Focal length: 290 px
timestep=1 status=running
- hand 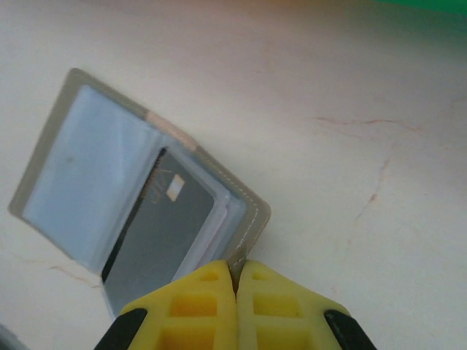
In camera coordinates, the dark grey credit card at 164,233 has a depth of 6.1 in.
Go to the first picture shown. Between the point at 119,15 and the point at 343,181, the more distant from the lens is the point at 119,15.
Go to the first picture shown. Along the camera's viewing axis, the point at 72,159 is 6.9 in out.
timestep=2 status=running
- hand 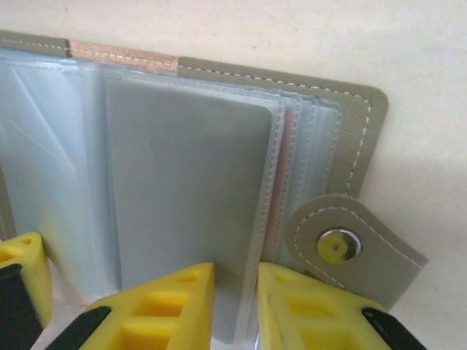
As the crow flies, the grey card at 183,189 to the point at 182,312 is 1.6 in.
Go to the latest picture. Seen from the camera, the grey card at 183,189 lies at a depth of 3.7 in.
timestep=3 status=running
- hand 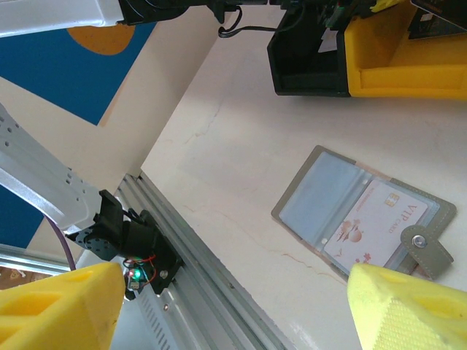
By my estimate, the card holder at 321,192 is 12.5 in from the camera.
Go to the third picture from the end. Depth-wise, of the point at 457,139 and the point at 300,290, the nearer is the point at 300,290.
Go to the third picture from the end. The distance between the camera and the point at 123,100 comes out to 6.5 in.
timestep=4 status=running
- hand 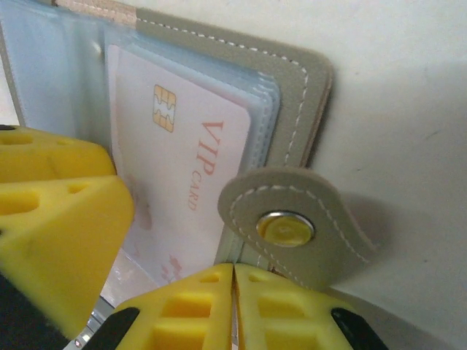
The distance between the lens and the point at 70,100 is 4.4 in.
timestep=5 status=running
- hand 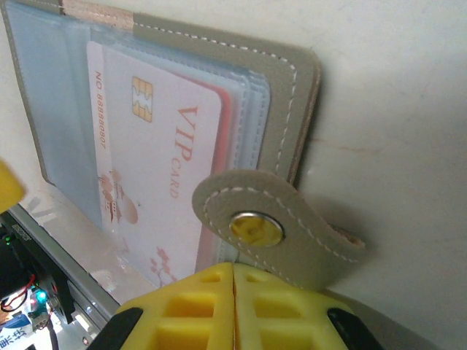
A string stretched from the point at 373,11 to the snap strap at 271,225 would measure 1.7 in.
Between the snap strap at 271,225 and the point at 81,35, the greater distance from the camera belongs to the point at 81,35.
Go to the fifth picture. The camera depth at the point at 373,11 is 1.9 in.
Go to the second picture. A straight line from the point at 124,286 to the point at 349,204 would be 3.9 in long.
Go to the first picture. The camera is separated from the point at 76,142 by 6.9 in.
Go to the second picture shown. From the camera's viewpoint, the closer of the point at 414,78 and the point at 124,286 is the point at 414,78.
